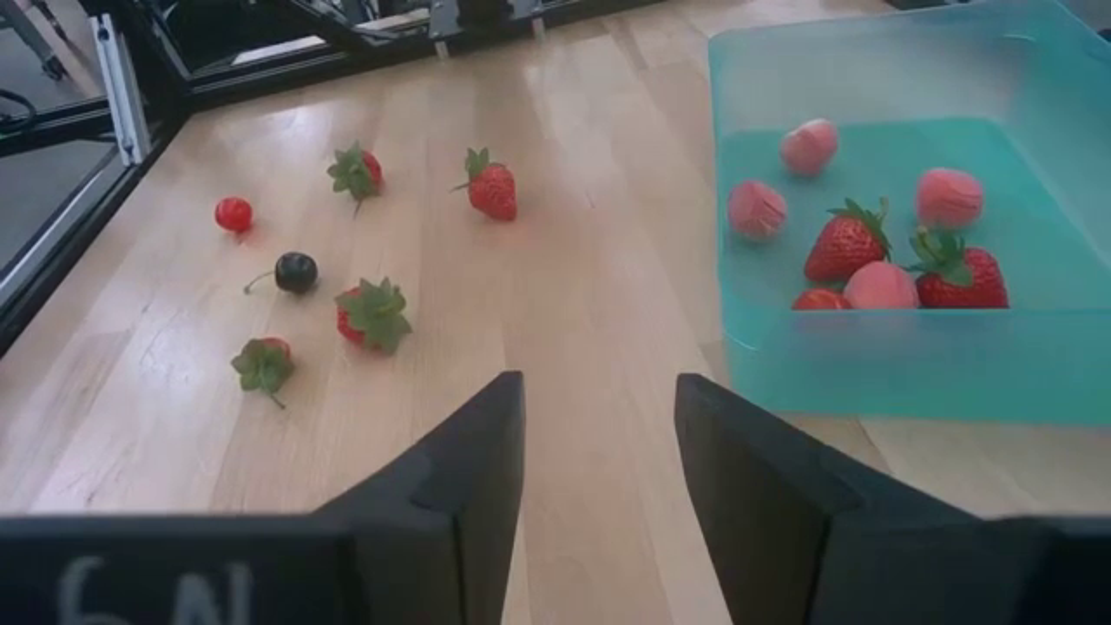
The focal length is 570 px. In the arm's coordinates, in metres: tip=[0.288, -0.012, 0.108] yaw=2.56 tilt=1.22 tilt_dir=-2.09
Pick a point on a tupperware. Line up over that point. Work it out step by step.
Tupperware: at (972, 348)
Where the gripper would land: below the picture
Error right in the picture ≈ 0.121 m
Error up in the picture ≈ 0.064 m
Picture right, in the arm's axes = (cos(yaw), sin(yaw)) = (cos(2.56), sin(2.56)) = (-0.836, 0.549)
Picture up, in the arm's axes = (-sin(yaw), cos(yaw)) = (-0.549, -0.836)
Move = error right × picture right + error up × picture up = 0.121 × (-0.836, 0.549) + 0.064 × (-0.549, -0.836) = (-0.136, 0.013) m
Target = tip + move = (0.288, -0.012) + (-0.136, 0.013) = (0.152, 0.001) m
Length of the move = √((-0.136)² + 0.013²) = 0.137 m
Already lined up (within 0.02 m)? 0.137 ≥ 0.02, so no
